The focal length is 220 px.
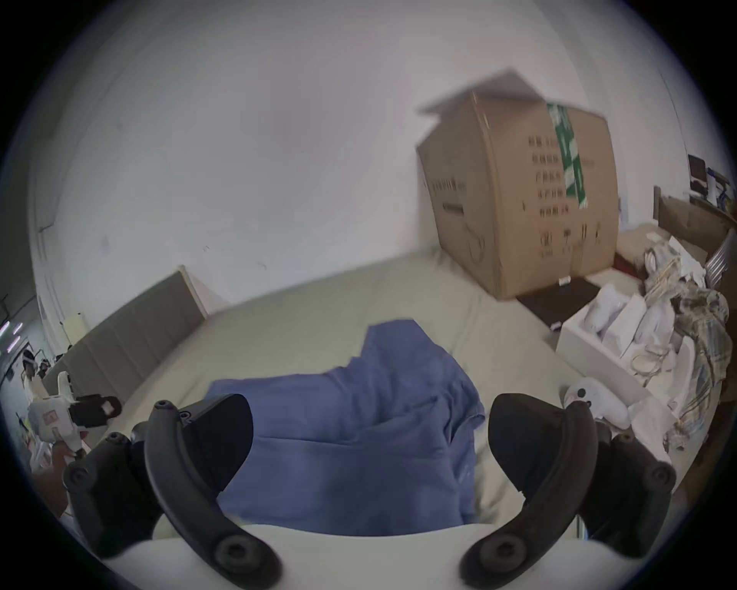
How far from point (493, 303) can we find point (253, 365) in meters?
0.68

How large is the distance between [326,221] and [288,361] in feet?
2.35

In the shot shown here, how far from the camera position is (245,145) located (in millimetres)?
823

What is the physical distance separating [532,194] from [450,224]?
41.2 cm

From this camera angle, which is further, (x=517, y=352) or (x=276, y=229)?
(x=276, y=229)

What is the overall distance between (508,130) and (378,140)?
0.68 metres

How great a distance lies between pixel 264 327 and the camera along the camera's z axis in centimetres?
76.9

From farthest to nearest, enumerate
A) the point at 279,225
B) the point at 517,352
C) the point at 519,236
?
1. the point at 279,225
2. the point at 519,236
3. the point at 517,352

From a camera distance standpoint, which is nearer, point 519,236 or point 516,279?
point 519,236

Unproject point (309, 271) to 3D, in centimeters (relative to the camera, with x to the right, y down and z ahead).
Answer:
(-31.3, -12.7, 112.1)

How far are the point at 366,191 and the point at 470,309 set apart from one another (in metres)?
0.73

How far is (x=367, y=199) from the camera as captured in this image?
96.6 cm

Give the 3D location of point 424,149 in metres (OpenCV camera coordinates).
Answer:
(0.233, -0.604, 0.755)

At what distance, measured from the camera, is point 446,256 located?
88.1 centimetres

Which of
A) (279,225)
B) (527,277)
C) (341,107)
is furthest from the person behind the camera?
(279,225)

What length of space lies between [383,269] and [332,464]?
80.2 centimetres

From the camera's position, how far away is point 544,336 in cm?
34.6

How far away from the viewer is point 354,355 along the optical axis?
48.2 cm

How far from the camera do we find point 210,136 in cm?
77.3

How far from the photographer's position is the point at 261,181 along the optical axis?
0.92 meters

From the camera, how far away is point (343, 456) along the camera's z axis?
26.4 cm

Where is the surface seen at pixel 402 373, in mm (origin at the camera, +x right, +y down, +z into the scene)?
(63, 142, 381)

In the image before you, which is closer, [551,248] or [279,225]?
[551,248]
